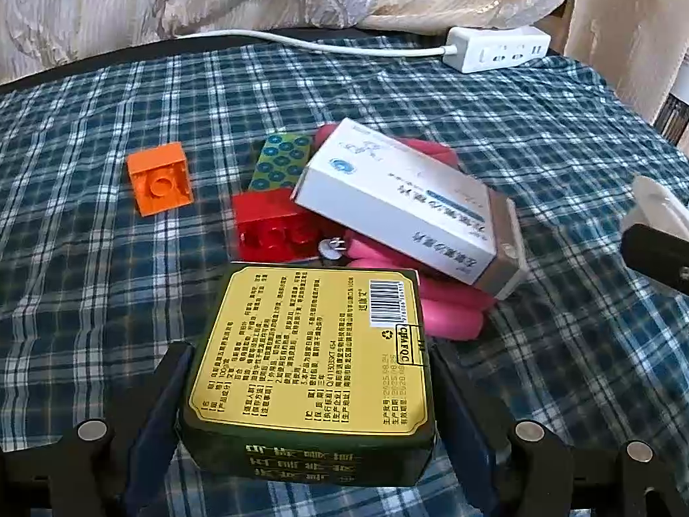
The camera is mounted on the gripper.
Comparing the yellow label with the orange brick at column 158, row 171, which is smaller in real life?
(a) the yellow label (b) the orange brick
b
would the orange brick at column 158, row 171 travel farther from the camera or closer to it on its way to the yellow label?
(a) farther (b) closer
b
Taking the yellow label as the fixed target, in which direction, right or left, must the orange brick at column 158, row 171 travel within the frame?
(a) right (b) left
a
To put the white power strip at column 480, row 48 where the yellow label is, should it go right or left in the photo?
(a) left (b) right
a
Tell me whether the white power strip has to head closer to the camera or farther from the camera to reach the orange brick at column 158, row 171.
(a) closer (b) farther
a
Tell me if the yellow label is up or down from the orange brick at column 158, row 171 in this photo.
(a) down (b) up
a
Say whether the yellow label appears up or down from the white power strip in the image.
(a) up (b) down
b
